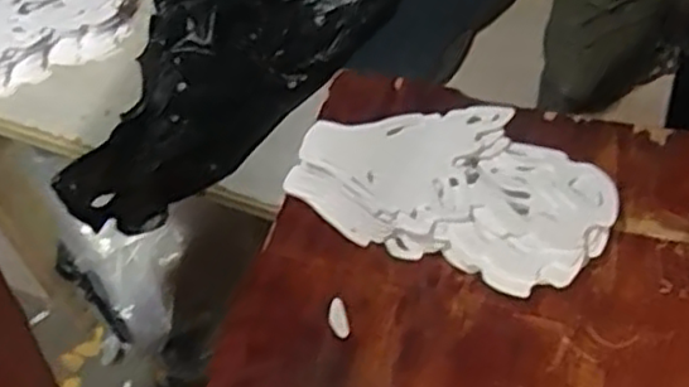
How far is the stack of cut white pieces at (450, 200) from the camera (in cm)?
62.0
